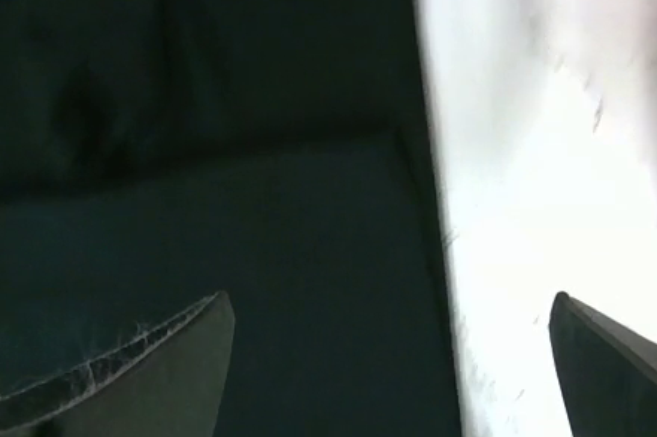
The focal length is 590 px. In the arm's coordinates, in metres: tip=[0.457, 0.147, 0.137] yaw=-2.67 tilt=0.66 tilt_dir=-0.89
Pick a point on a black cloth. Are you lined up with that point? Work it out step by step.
Black cloth: pixel (176, 109)
Where the gripper would land if lowered straight down: (434, 218)
Offset right in the picture ≈ -0.115 m
Offset up in the picture ≈ 0.048 m
Picture right, in the arm's axes = (cos(yaw), sin(yaw)) = (cos(-2.67), sin(-2.67)) = (-0.891, -0.454)
Picture up, in the arm's axes = (-sin(yaw), cos(yaw)) = (0.454, -0.891)
Move = offset right × picture right + offset up × picture up = -0.115 × (-0.891, -0.454) + 0.048 × (0.454, -0.891) = (0.124, 0.009) m
Goal = tip + move = (0.457, 0.147) + (0.124, 0.009) = (0.581, 0.156) m
Length of the move = √(0.124² + 0.009²) = 0.124 m
Lined up (within 0.02 m)? 0.124 ≥ 0.02, so no
